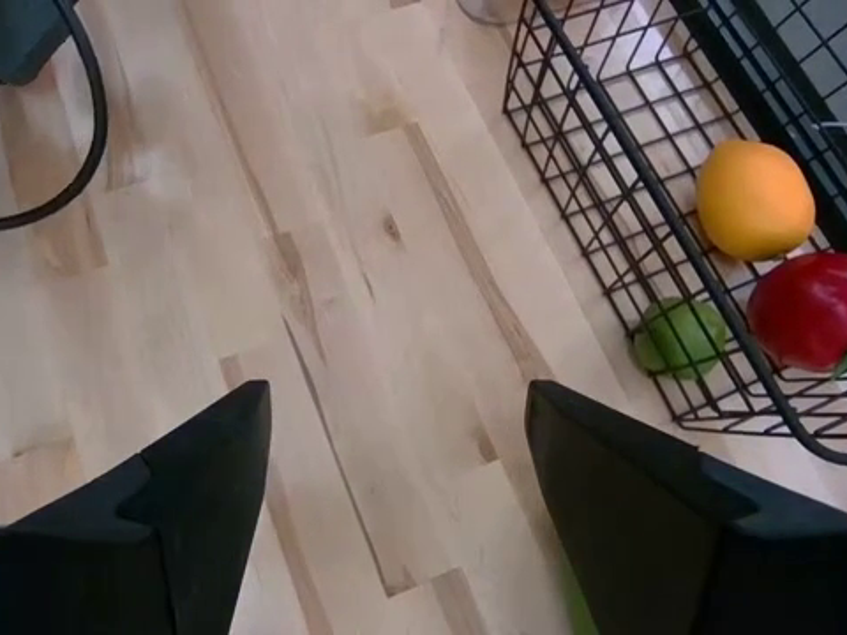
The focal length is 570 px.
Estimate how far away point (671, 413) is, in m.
0.342
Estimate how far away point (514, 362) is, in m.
0.345
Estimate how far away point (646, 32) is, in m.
0.425
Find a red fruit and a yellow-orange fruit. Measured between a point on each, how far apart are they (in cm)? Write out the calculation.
Red fruit: at (826, 300), depth ≈ 30.2 cm
Yellow-orange fruit: at (756, 194), depth ≈ 33.0 cm
Difference across the image ≈ 6.5 cm
Depth difference = 33.0 - 30.2 = 2.8 cm
Straight-line distance = √(difference across the image² + depth difference²) = √(6.5² + 2.8²) = 7.1 cm
